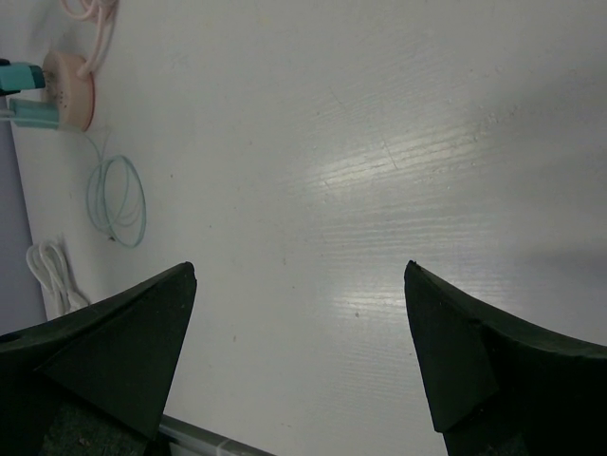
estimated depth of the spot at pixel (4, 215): 684mm.
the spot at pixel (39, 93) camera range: 578mm.
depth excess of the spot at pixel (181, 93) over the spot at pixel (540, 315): 167mm.
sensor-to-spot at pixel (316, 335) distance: 296mm.
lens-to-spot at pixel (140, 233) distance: 444mm.
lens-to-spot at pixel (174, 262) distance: 408mm.
